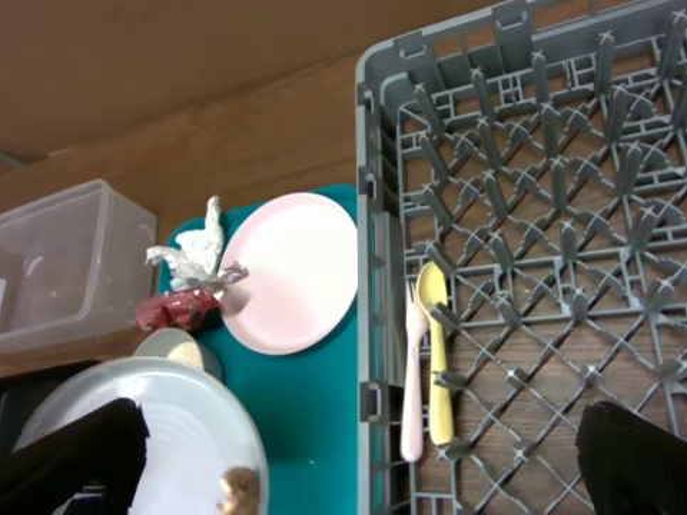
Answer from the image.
Between the spot at (244, 90) and the spot at (309, 349), which is at greater depth?

The spot at (244, 90).

I'd like the distance from the camera to the spot at (394, 152).

50 cm.

Along the viewing direction, how far away is the spot at (185, 309)?

52 cm.

So how far away from us is the spot at (325, 148) in this picture?

58 cm.

Find the depth of the spot at (179, 272).

57 cm.

Would the spot at (317, 421) be more than 24 cm from the camera in this shot? Yes or no?

Yes.

